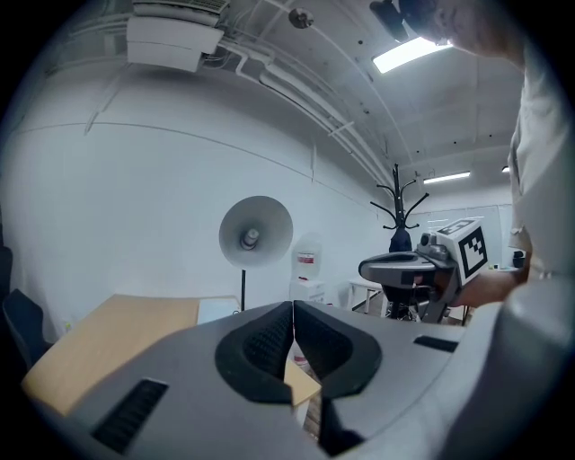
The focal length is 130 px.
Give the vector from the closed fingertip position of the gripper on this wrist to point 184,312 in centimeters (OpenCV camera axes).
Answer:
(-66.7, 44.6, 53.9)

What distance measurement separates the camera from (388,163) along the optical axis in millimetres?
2586

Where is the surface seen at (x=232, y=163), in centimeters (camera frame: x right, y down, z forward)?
(-54.5, -65.1, 114.6)

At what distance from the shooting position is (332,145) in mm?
2185

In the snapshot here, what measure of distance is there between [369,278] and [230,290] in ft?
3.898

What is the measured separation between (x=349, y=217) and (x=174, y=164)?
2507 millimetres

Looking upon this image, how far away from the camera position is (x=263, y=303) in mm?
1248

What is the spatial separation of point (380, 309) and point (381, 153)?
3296 mm

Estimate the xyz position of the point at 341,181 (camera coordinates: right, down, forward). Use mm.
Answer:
(924, -921, 2241)

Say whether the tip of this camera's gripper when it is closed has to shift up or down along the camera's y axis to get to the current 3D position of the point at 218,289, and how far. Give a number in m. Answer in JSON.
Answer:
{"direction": "down", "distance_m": 0.430}

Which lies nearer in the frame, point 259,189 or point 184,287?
point 184,287

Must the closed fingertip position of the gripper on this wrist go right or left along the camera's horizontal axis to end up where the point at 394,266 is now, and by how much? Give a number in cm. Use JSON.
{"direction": "right", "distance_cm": 13.0}

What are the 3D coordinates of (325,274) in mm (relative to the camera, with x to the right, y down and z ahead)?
(500, 588, 1819)

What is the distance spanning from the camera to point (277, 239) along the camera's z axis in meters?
0.312

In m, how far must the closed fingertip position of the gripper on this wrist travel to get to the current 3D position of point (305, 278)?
1.346

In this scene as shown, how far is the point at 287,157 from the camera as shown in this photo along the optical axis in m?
1.551

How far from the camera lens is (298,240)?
57.64 inches

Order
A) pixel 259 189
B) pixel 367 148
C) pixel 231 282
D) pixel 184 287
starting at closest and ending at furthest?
pixel 184 287 → pixel 231 282 → pixel 259 189 → pixel 367 148

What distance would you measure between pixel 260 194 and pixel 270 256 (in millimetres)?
1113

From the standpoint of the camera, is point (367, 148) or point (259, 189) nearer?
point (259, 189)

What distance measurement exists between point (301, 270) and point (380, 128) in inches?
132.11

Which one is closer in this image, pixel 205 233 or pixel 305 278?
pixel 205 233

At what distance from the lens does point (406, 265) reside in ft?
0.459

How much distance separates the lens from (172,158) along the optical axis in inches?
32.65

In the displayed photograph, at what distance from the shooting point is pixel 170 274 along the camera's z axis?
80.7 centimetres

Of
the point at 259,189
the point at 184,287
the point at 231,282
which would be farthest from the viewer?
the point at 259,189

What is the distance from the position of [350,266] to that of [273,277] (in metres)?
1.538
